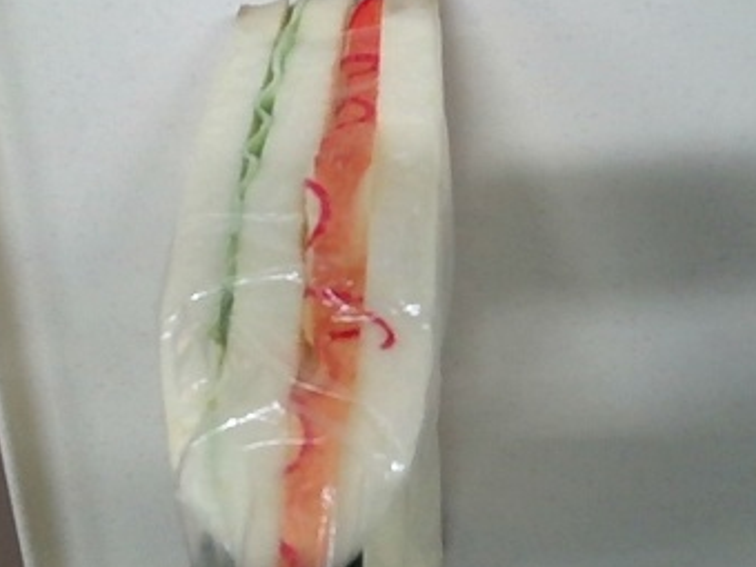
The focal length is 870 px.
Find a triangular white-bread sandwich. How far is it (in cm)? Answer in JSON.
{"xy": [307, 279], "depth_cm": 14.3}
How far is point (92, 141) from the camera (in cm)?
21.9
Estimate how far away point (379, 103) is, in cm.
15.9
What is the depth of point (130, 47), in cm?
21.2
